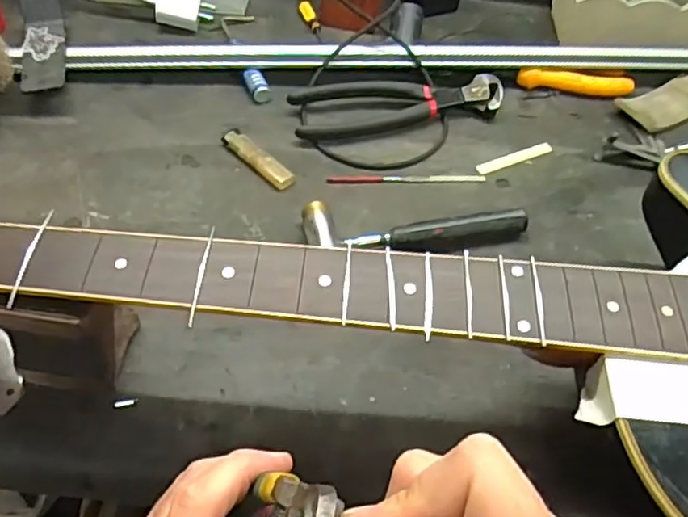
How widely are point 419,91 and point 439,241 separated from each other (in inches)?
7.18

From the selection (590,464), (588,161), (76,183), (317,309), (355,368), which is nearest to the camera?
(317,309)

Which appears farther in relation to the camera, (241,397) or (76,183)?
(76,183)

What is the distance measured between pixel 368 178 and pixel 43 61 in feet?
1.09

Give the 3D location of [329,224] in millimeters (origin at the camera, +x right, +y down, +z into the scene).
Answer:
(-12, -27, 494)

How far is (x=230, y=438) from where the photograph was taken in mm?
403

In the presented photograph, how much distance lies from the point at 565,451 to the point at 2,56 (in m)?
0.56

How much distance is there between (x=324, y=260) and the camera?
35.9 centimetres

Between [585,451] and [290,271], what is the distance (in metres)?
0.22

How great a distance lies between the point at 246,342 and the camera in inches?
17.53

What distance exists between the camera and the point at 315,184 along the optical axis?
0.54m

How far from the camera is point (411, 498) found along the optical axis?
0.615 feet

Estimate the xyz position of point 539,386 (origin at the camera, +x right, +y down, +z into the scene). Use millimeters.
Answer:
(137, 90, 434)

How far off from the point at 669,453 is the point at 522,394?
0.415 ft

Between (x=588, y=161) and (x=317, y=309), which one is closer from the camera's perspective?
(x=317, y=309)

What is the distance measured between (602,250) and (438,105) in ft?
0.69

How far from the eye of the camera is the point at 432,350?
1.482 feet

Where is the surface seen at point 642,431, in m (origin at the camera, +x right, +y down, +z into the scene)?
(0.152, 0.088, 0.317)

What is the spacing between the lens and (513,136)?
23.43 inches

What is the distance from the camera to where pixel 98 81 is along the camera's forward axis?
1.978 ft

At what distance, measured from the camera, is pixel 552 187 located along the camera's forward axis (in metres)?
0.56

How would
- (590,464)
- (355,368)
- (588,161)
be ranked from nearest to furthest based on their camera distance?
(590,464), (355,368), (588,161)
